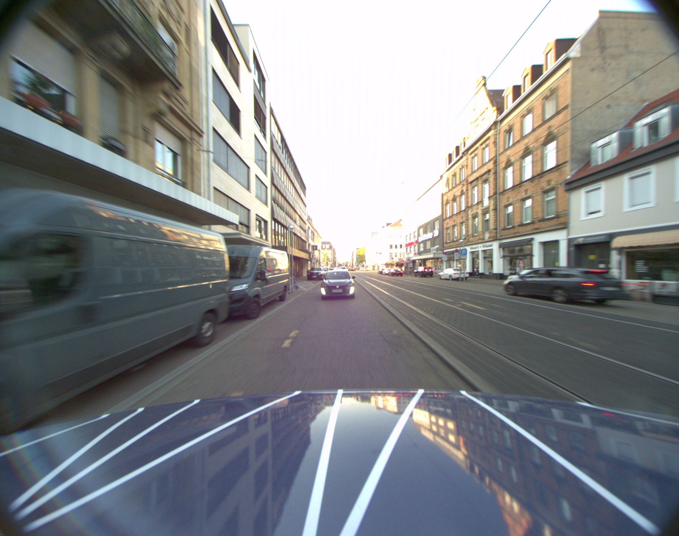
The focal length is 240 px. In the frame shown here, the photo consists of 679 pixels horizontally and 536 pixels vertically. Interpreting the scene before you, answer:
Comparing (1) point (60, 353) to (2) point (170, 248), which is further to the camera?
(2) point (170, 248)

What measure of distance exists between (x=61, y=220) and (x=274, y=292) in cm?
747

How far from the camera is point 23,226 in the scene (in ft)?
6.87

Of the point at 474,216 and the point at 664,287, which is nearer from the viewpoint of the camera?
the point at 664,287

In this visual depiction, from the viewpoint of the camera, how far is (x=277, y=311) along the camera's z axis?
30.9 feet

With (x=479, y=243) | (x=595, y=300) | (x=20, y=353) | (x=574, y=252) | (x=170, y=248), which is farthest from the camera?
(x=479, y=243)

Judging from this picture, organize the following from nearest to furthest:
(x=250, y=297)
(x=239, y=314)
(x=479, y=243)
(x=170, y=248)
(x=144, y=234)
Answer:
(x=144, y=234) → (x=170, y=248) → (x=239, y=314) → (x=250, y=297) → (x=479, y=243)

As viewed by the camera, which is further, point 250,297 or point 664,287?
point 664,287

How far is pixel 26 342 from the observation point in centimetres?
202

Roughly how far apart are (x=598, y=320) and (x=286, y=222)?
1054 inches

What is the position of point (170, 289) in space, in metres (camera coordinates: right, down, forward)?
(-2.69, 0.30, 3.76)

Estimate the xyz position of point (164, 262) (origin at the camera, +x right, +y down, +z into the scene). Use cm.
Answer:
(-275, -13, 372)

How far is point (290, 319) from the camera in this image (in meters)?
7.97

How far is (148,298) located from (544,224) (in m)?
25.2

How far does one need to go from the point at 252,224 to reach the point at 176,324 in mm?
15259

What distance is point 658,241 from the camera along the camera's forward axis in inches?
470

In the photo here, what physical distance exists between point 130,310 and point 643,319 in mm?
12610

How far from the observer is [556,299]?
31.5 feet

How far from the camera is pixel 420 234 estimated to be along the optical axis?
49980 mm

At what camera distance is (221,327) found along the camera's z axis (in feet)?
18.6

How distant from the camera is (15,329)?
6.55ft

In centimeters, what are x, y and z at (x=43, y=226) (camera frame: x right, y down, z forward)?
(-275, -40, 220)

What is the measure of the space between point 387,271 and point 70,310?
47238 millimetres
